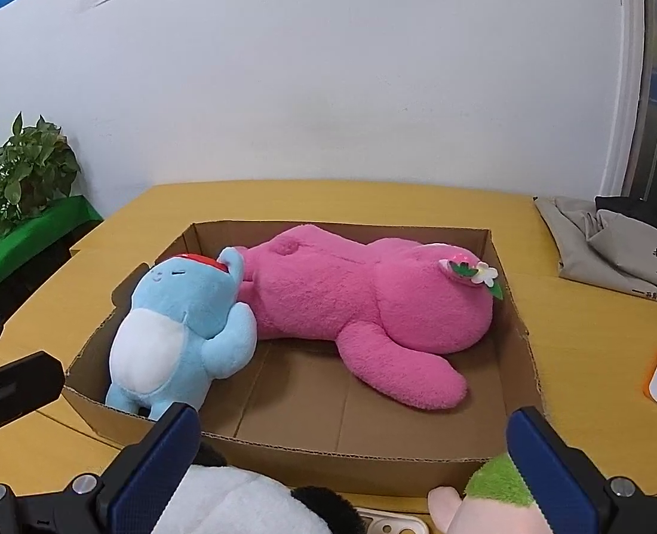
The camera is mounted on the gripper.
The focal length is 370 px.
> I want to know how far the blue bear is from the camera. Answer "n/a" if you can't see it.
Around 32.0 centimetres
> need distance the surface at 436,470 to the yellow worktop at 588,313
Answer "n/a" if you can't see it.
Around 39.1 centimetres
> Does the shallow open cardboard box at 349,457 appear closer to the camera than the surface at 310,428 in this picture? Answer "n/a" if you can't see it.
Yes
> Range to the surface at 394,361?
Around 34.2 centimetres
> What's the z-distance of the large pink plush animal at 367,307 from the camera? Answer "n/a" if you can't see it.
Around 36.9 centimetres
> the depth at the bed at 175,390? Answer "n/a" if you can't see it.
n/a
